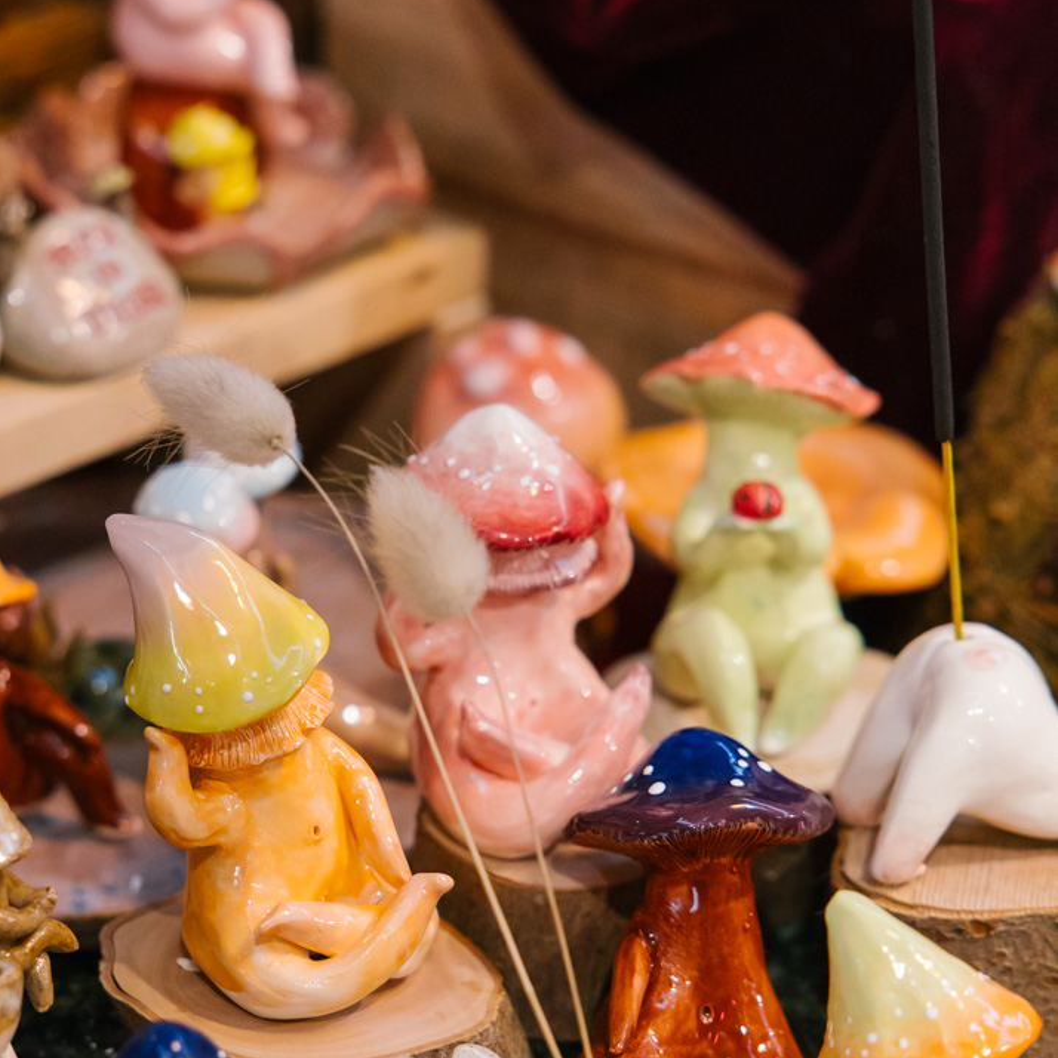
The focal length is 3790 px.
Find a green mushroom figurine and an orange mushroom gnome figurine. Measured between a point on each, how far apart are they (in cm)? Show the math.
Green mushroom figurine: pixel (756, 534), depth ≈ 76.3 cm
Orange mushroom gnome figurine: pixel (264, 787), depth ≈ 68.0 cm
Offset across the image ≈ 11.0 cm
Depth offset = 76.3 - 68.0 = 8.3 cm
Total distance = √(offset across the image² + depth offset²) = √(11.0² + 8.3²) = 13.8 cm
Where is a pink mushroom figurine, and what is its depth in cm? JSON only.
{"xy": [523, 639], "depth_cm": 73.6}
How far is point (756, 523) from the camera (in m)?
0.760
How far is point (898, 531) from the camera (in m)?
0.818
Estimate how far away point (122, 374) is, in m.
0.826
